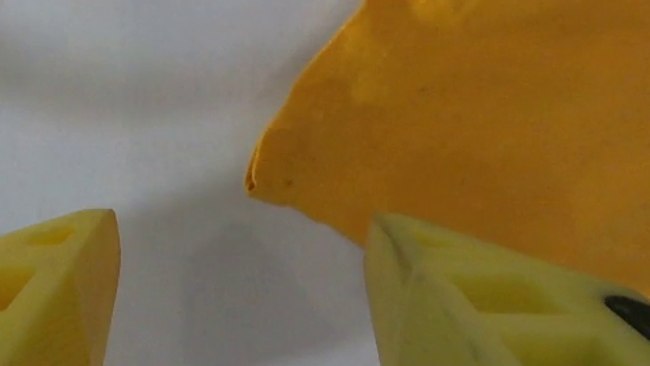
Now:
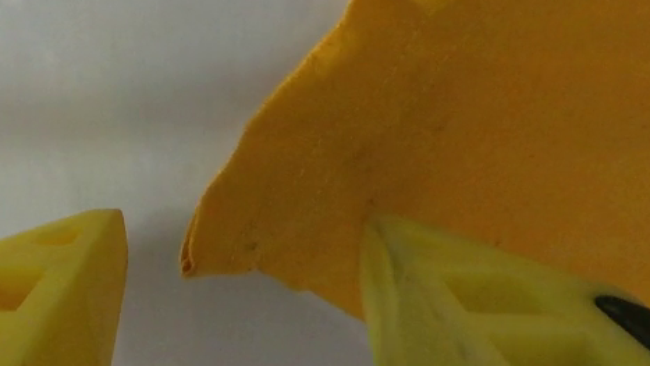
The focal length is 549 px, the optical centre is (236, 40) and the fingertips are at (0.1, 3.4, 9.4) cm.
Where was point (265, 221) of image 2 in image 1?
[301, 163]
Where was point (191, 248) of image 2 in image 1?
[254, 173]
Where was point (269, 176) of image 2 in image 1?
[306, 125]
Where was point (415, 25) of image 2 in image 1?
[407, 15]
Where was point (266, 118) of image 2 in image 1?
[306, 81]
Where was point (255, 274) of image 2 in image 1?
[287, 209]
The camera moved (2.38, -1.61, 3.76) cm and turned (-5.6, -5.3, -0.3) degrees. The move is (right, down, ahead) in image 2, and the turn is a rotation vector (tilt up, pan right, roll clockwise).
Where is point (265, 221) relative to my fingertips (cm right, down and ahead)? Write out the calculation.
Match in image 1: (301, 163)
Lens distortion: small
With the camera's turn undone = (301, 163) rotated by (5.6, 5.3, 0.3) degrees = (351, 110)
Disparity in y = 110 - 221 = -111 px
Pixels from centre = 110 - 40 = 70 px
Depth = (focal length * move down - pixels from centre * move ahead) / disparity = (549 * (-1.61) - 70 * 3.76) / (-111) = (-883.89 - 263.2) / (-111) = -1147.09 / (-111) = 10.3 cm
Right of the camera = (x - centre x) * depth / focal length = (265 - 236) * 10.3 / 549 = 0.5 cm
Down from the camera = (y - centre y) * depth / focal length = (221 - 40) * 10.3 / 549 = 3.4 cm
From the fingertips = (right, down, depth) - fingertips = (0.5, 3.4, 10.3) - (0.1, 3.4, 9.4) = (0.4, 0.0, 0.9) cm
Between the fingers? maybe
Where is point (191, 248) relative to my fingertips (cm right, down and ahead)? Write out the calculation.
Match in image 1: (254, 173)
Lens distortion: small
With the camera's turn undone = (254, 173) rotated by (5.6, 5.3, 0.3) degrees = (304, 118)
Disparity in y = 118 - 248 = -130 px
Pixels from centre = 118 - 40 = 78 px
Depth = (focal length * move down - pixels from centre * move ahead) / disparity = (549 * (-1.61) - 78 * 3.76) / (-130) = (-883.89 - 293.28) / (-130) = -1177.17 / (-130) = 9.1 cm
Right of the camera = (x - centre x) * depth / focal length = (191 - 236) * 9.1 / 549 = -0.7 cm
Down from the camera = (y - centre y) * depth / focal length = (248 - 40) * 9.1 / 549 = 3.4 cm
From the fingertips = (right, down, depth) - fingertips = (-0.7, 3.4, 9.1) - (0.1, 3.4, 9.4) = (-0.8, 0.0, -0.3) cm
Between the fingers? yes
